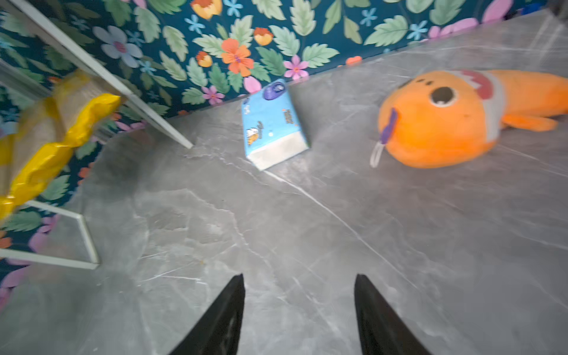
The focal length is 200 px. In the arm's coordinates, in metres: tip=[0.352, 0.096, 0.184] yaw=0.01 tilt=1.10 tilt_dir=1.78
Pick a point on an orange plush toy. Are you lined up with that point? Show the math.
Orange plush toy: pixel (444, 116)
Going straight down, the gripper lands at: (350, 302)
Error right in the image ≈ 0.126 m
Error up in the image ≈ 0.136 m
Image right, in the arm's axes = (cos(yaw), sin(yaw)) = (cos(0.01), sin(0.01)) = (1.000, 0.010)
Image up, in the arm's axes = (-sin(yaw), cos(yaw)) = (-0.010, 1.000)
Move = error right * image right + error up * image up = 0.126 * (1.000, 0.010) + 0.136 * (-0.010, 1.000) = (0.125, 0.137) m
Target = tip + move = (0.352, 0.096) + (0.125, 0.137) = (0.477, 0.233) m
Distance to move = sqrt(0.125^2 + 0.137^2) = 0.185 m
Lined up (within 0.02 m)? 0.185 >= 0.02, so no
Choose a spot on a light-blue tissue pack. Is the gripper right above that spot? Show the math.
Light-blue tissue pack: pixel (275, 139)
Going straight down, the gripper lands at: (350, 302)
Error right in the image ≈ -0.074 m
Error up in the image ≈ 0.204 m
Image right, in the arm's axes = (cos(yaw), sin(yaw)) = (cos(0.01), sin(0.01)) = (1.000, 0.010)
Image up, in the arm's axes = (-sin(yaw), cos(yaw)) = (-0.010, 1.000)
Move = error right * image right + error up * image up = -0.074 * (1.000, 0.010) + 0.204 * (-0.010, 1.000) = (-0.076, 0.203) m
Target = tip + move = (0.352, 0.096) + (-0.076, 0.203) = (0.276, 0.299) m
Distance to move = sqrt((-0.076)^2 + 0.203^2) = 0.217 m
Lined up (within 0.02 m)? 0.217 >= 0.02, so no
